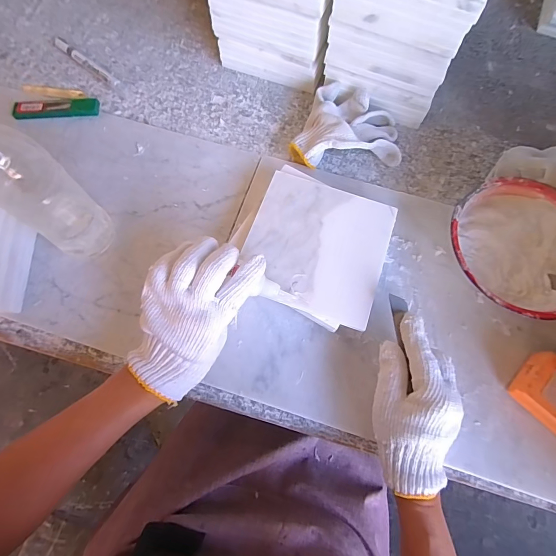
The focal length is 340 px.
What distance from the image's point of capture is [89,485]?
1015mm

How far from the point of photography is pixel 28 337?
1.303 ft

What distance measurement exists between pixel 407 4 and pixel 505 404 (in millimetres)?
442

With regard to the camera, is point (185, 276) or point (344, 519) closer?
point (185, 276)

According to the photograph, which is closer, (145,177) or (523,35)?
(145,177)

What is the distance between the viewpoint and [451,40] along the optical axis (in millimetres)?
382

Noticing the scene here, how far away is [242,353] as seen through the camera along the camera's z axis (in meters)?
0.38

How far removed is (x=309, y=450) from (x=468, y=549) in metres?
0.88

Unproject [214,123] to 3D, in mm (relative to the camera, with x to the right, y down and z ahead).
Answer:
(-93, -226, 498)

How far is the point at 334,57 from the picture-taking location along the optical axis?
45.6cm

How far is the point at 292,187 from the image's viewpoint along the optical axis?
40.6 cm

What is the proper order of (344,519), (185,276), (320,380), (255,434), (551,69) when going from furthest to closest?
1. (551,69)
2. (255,434)
3. (344,519)
4. (320,380)
5. (185,276)

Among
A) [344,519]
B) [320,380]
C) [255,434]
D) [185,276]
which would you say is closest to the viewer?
[185,276]

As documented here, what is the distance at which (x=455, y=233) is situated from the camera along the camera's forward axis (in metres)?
0.38

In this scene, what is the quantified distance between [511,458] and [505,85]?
53.6 centimetres

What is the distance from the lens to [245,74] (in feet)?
1.75

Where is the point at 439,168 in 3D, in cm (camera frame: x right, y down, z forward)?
(22.6, -15.4, 48.2)

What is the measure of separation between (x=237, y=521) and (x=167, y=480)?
10.5cm

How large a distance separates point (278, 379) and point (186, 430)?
0.21m

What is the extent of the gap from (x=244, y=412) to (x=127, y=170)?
1.125ft

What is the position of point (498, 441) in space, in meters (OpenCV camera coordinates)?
(0.227, 0.169, 0.358)

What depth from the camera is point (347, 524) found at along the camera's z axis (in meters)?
0.42

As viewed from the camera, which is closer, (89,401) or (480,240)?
(89,401)
